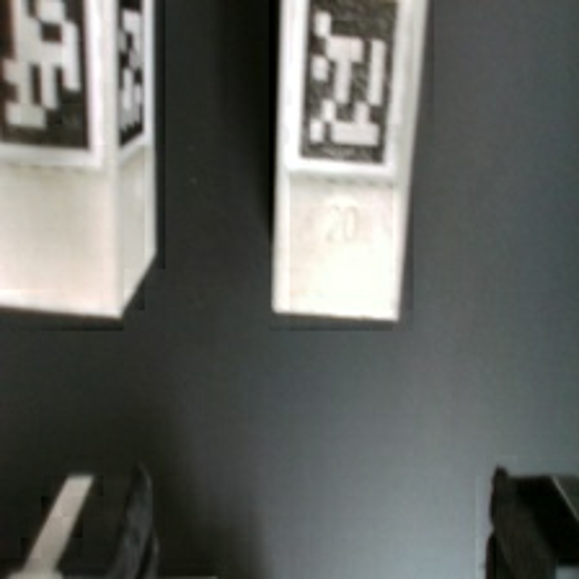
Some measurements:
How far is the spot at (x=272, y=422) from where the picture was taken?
136 mm.
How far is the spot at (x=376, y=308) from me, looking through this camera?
98 mm.
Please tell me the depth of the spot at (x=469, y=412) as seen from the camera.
140 mm.
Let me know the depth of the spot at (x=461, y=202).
127 mm.
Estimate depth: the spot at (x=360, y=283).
97 mm.
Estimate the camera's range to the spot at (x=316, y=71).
88 mm.
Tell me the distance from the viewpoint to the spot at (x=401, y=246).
96 mm.
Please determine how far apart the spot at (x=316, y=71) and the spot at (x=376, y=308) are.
34 mm.
